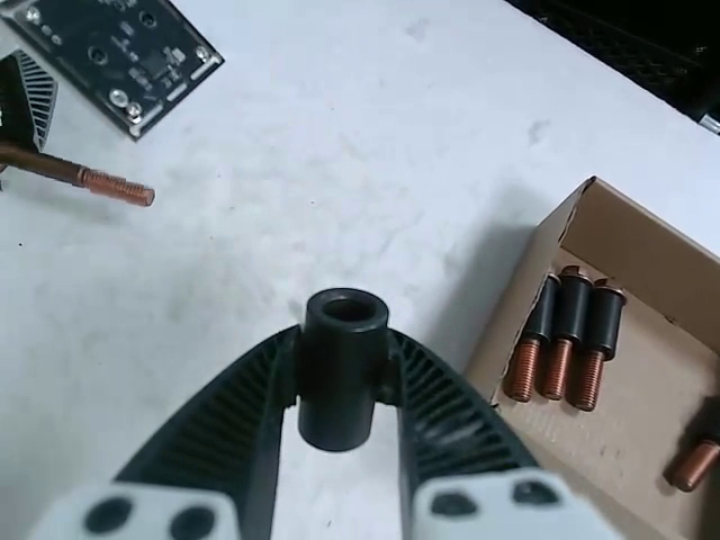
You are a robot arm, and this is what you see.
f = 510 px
- depth of point (x=72, y=213): 22.4 cm
- depth of point (x=651, y=519): 23.0 cm
- depth of point (x=143, y=352): 20.4 cm
- depth of point (x=131, y=316): 21.0 cm
- depth of point (x=574, y=353): 25.5 cm
- depth of point (x=101, y=450): 18.4 cm
